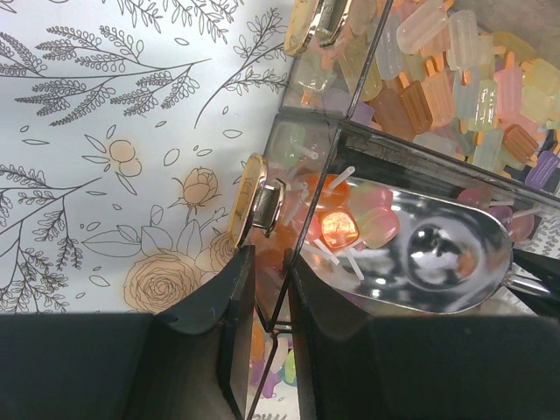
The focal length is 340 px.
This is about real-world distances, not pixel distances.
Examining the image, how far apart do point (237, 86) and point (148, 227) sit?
79 millimetres

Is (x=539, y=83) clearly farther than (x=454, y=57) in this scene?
Yes

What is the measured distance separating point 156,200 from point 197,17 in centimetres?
8.3

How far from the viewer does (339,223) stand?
17.2cm

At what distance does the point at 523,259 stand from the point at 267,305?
136mm

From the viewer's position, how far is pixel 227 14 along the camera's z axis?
5.83 inches

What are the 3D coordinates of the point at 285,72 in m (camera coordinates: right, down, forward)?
(0.006, -0.067, 0.163)

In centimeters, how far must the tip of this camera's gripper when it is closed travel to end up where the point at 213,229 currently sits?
4.1

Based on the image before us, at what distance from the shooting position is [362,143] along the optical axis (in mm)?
171

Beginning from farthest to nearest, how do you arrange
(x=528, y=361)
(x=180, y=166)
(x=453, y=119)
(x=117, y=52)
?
1. (x=453, y=119)
2. (x=180, y=166)
3. (x=117, y=52)
4. (x=528, y=361)

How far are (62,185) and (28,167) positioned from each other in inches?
0.57

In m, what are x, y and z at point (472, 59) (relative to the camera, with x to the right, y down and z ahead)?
(0.107, -0.082, 0.182)

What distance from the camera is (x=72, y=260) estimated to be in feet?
0.525

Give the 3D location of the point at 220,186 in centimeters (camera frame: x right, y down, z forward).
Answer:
(-2.6, -1.3, 17.1)

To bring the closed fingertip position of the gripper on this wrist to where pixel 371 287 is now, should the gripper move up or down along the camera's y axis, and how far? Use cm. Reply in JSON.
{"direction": "down", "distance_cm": 2.1}

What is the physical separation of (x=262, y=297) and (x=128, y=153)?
87 mm

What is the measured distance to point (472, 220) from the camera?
174 mm

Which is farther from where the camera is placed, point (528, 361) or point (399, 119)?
point (399, 119)

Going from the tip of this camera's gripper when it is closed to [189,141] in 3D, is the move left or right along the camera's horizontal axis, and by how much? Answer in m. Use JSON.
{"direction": "left", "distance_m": 0.038}

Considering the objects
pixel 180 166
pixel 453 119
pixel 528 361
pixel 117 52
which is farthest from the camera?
pixel 453 119

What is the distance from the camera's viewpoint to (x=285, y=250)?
13.2cm

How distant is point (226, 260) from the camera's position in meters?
0.185

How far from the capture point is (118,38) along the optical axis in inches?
5.46

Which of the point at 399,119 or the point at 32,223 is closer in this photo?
the point at 32,223

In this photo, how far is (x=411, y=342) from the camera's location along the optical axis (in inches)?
1.27

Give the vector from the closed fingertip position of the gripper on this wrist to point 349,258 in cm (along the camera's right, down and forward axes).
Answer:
(4.1, 0.5, 2.8)
